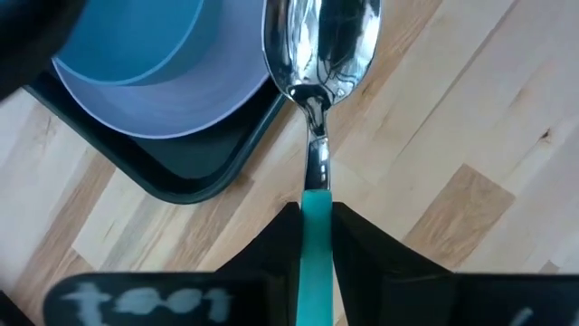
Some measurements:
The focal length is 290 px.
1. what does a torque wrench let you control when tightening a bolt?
how much torque is applied
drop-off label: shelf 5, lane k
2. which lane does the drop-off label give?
lane k
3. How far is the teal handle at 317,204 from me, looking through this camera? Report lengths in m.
0.097
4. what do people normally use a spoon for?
it's used for scooping, stirring and eating food.
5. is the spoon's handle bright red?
no, it's teal
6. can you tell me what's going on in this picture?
a black gripper is at the teal handle of a shiny metal spoon over a wooden surface, with a blue cup or bowl and a pale purple dish in a dark tray nearby.
